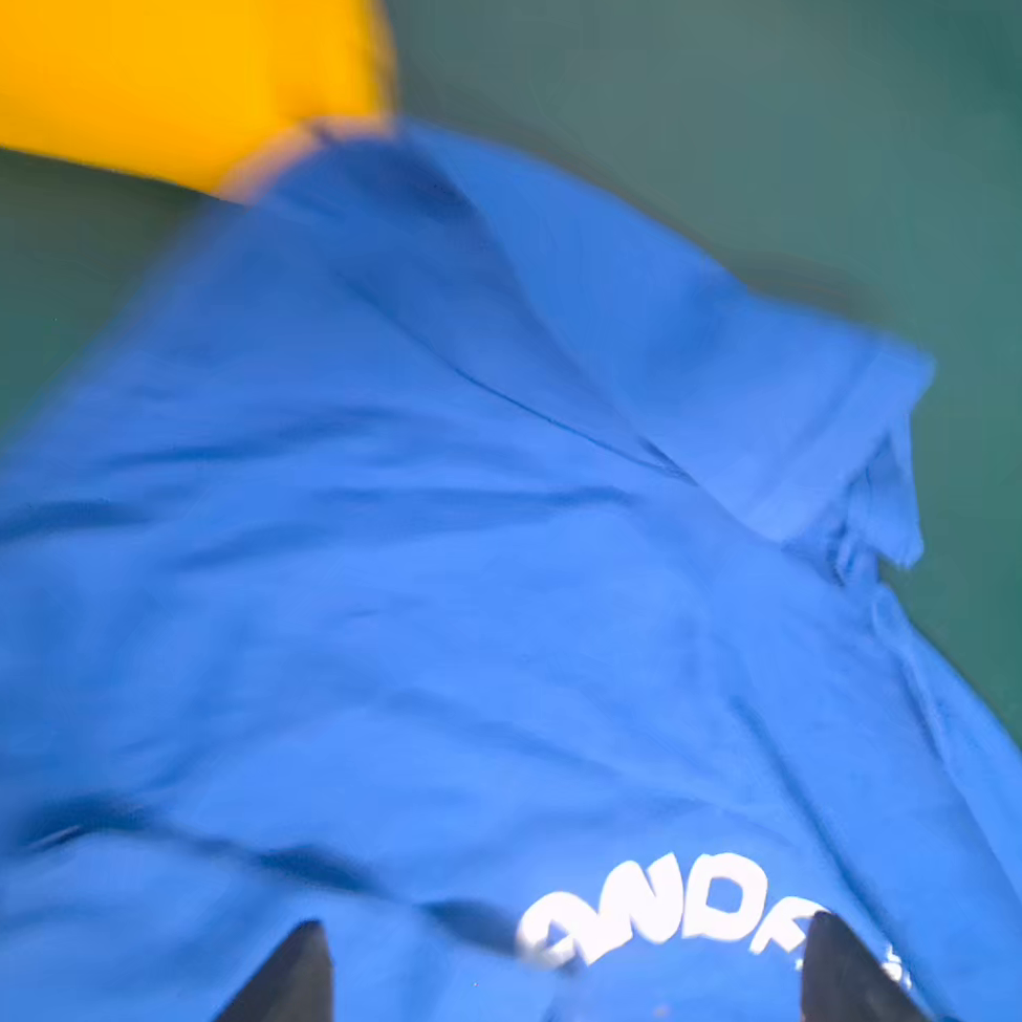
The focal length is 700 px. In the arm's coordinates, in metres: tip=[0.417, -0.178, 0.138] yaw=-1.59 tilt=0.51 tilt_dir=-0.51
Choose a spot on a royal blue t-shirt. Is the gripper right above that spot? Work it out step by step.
Royal blue t-shirt: at (401, 623)
Going straight down, the gripper lands at: (456, 656)
Error right in the image ≈ -0.016 m
Error up in the image ≈ 0.011 m
Image right, in the arm's axes = (cos(yaw), sin(yaw)) = (cos(-1.59), sin(-1.59)) = (-0.019, -1.000)
Image up, in the arm's axes = (-sin(yaw), cos(yaw)) = (1.000, -0.019)
Move = error right × image right + error up × image up = -0.016 × (-0.019, -1.000) + 0.011 × (1.000, -0.019) = (0.011, 0.016) m
New position = tip + move = (0.417, -0.178) + (0.011, 0.016) = (0.428, -0.162) m
Distance to move = √(0.011² + 0.016²) = 0.019 m
Lined up (within 0.02 m)? 0.019 < 0.02, so yes
